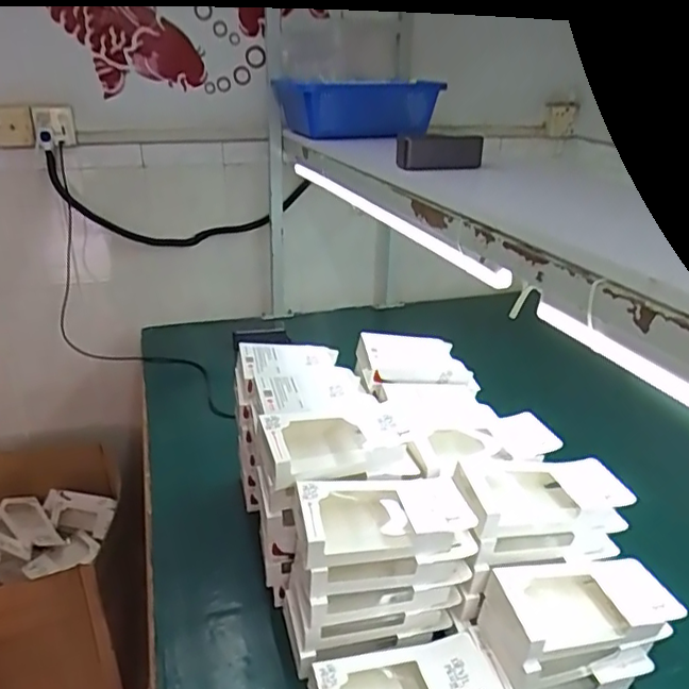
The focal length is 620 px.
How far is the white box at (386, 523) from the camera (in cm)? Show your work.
Endpoints: (296, 526), (477, 518)
Real size ~ 20.7 cm
Size in pixels = sqrt((477 - 296)**2 + (526 - 518)**2) = 181 px
Distance = focal length * real size / size in pixels = 620 * 20.7 / 181 = 70.9 cm
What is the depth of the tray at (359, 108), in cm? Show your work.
Endpoints: (271, 85), (446, 90)
Real size ~ 39.6 cm
Size in pixels = sqrt((446 - 271)**2 + (90 - 85)**2) = 175 px
Distance = focal length * real size / size in pixels = 620 * 39.6 / 175 = 140.3 cm
